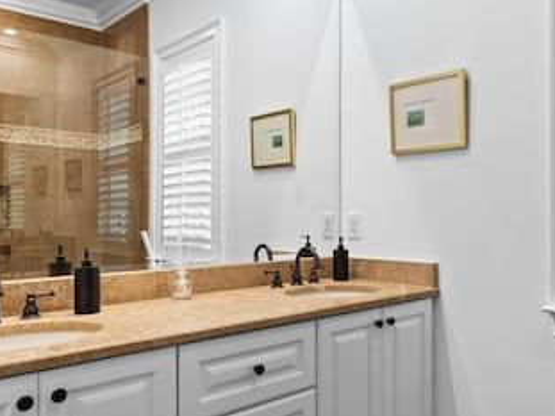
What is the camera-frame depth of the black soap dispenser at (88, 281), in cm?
166.0
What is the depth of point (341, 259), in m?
2.432
